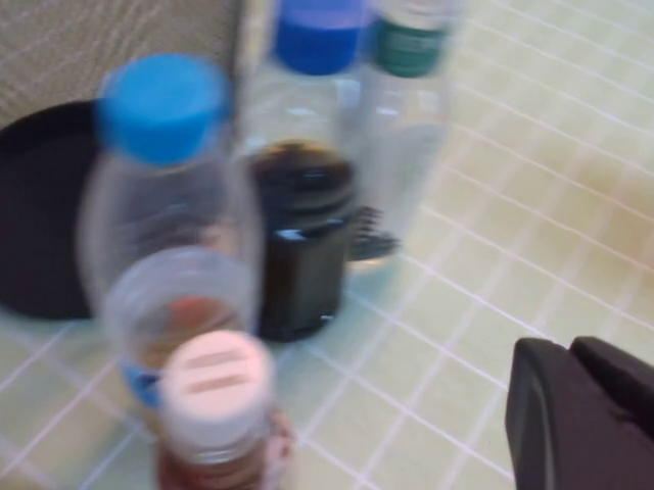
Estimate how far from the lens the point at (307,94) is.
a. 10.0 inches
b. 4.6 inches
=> a.
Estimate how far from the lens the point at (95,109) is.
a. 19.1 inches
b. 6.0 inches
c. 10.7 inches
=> a.
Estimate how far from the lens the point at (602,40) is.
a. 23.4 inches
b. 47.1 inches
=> a.
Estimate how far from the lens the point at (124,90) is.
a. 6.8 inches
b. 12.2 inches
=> a.
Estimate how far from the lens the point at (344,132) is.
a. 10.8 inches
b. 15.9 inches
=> a.
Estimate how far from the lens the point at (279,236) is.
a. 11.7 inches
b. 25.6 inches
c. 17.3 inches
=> a.
